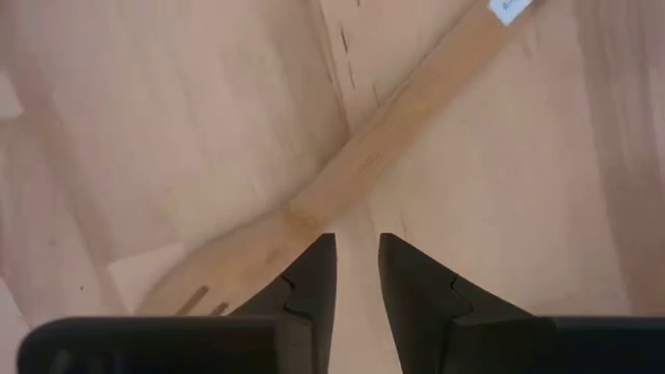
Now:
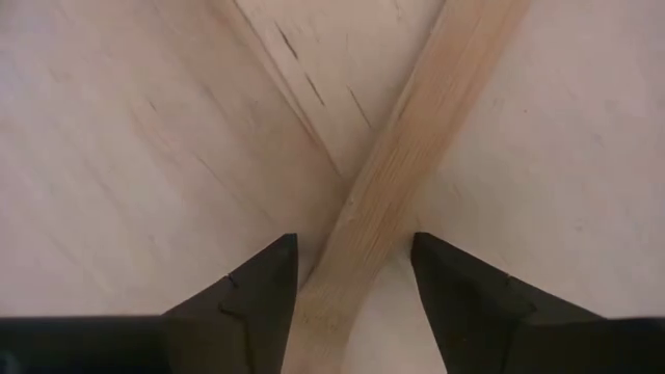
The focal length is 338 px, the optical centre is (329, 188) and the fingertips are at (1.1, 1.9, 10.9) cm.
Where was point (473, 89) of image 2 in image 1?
[442, 105]
